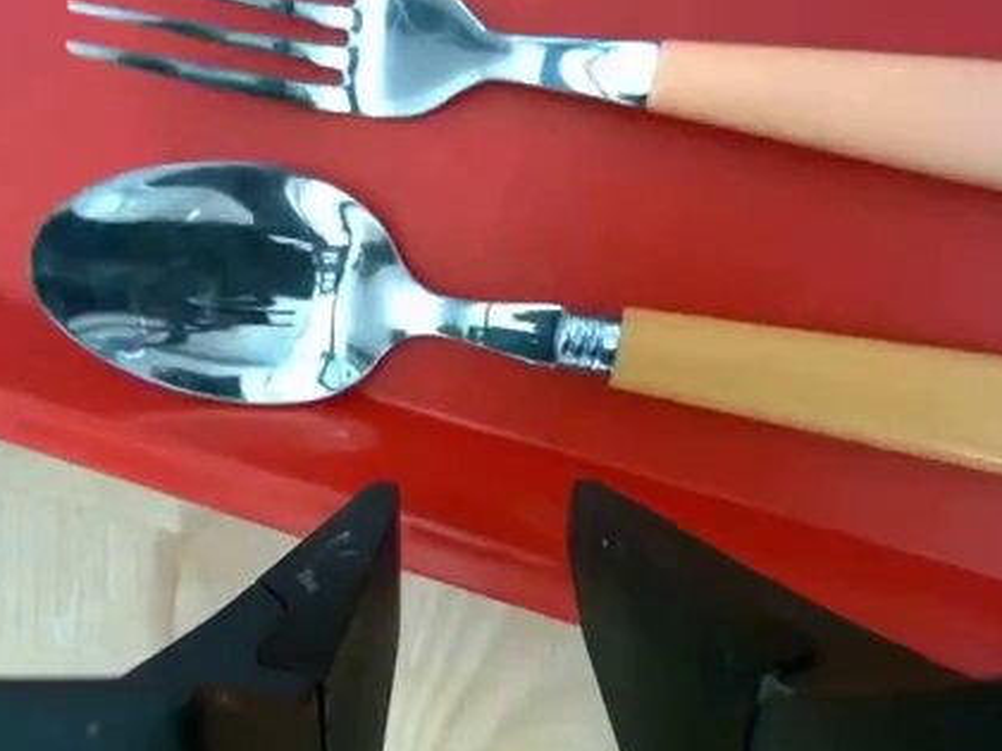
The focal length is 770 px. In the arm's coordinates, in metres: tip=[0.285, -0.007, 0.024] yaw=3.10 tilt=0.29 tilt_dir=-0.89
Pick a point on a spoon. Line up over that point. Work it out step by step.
Spoon: at (435, 327)
Going straight down, the gripper lands at: (504, 480)
Offset right in the picture ≈ -0.014 m
Offset up in the picture ≈ 0.026 m
Picture right, in the arm's axes = (cos(yaw), sin(yaw)) = (cos(3.10), sin(3.10)) = (-0.999, 0.042)
Picture up, in the arm's axes = (-sin(yaw), cos(yaw)) = (-0.042, -0.999)
Move = offset right × picture right + offset up × picture up = -0.014 × (-0.999, 0.042) + 0.026 × (-0.042, -0.999) = (0.013, -0.027) m
Target = tip + move = (0.285, -0.007) + (0.013, -0.027) = (0.298, -0.034) m
Distance to move = √(0.013² + (-0.027)²) = 0.030 m
Already lined up (within 0.02 m)? 0.030 ≥ 0.02, so no
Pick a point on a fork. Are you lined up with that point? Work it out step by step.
Fork: at (604, 77)
Going straight down, the gripper lands at: (504, 480)
Offset right in the picture ≈ 0.015 m
Offset up in the picture ≈ 0.068 m
Picture right, in the arm's axes = (cos(yaw), sin(yaw)) = (cos(3.10), sin(3.10)) = (-0.999, 0.042)
Picture up, in the arm's axes = (-sin(yaw), cos(yaw)) = (-0.042, -0.999)
Move = offset right × picture right + offset up × picture up = 0.015 × (-0.999, 0.042) + 0.068 × (-0.042, -0.999) = (-0.018, -0.067) m
Target = tip + move = (0.285, -0.007) + (-0.018, -0.067) = (0.267, -0.074) m
Distance to move = √((-0.018)² + (-0.067)²) = 0.069 m
Lined up (within 0.02 m)? 0.069 ≥ 0.02, so no
